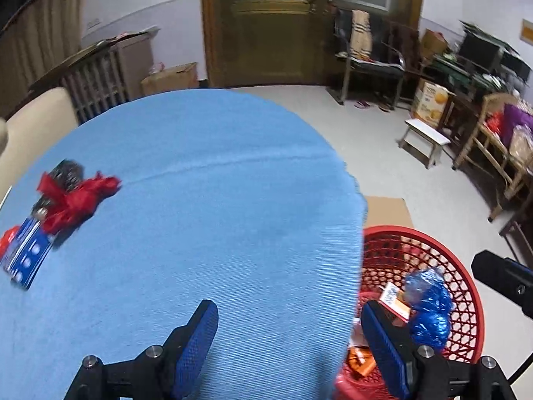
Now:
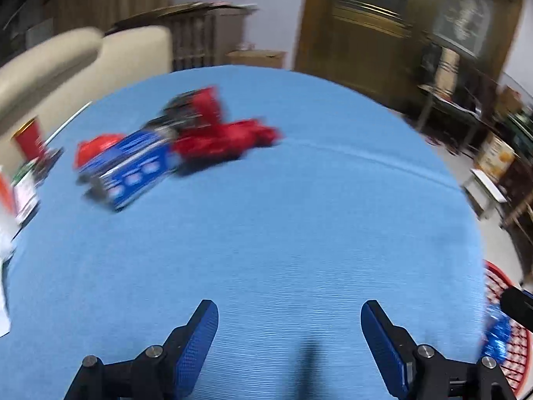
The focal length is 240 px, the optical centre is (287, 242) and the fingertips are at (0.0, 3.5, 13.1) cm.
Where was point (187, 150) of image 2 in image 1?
[51, 227]
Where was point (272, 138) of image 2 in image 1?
[113, 186]
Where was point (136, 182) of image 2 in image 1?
[29, 265]
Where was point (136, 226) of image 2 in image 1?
[39, 298]
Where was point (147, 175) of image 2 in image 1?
[34, 256]
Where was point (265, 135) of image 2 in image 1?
[105, 186]
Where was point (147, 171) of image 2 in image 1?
[34, 253]
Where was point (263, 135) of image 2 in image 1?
[103, 188]
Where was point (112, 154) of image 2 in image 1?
[13, 245]
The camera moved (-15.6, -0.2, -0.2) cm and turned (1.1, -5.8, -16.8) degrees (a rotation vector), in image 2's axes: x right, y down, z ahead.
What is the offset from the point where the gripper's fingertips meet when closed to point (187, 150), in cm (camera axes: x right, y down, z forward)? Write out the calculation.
Match in image 1: (51, 227)
Lens distortion: too large to triangulate
Estimated depth ≈ 21.6 cm
Right of the camera ≈ -10.2 cm
Down from the camera ≈ -9.3 cm
Offset = (right, down, depth) - fingertips = (-10.2, -9.3, 21.6) - (0.0, 3.5, 13.1) = (-10.2, -12.8, 8.5) cm
Between the fingers? no
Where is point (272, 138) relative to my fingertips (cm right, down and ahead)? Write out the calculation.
Match in image 1: (113, 186)
Lens distortion: too large to triangulate
Estimated depth ≈ 27.5 cm
Right of the camera ≈ -1.9 cm
Down from the camera ≈ -12.6 cm
Offset = (right, down, depth) - fingertips = (-1.9, -12.6, 27.5) - (0.0, 3.5, 13.1) = (-1.9, -16.1, 14.4) cm
Between the fingers? no
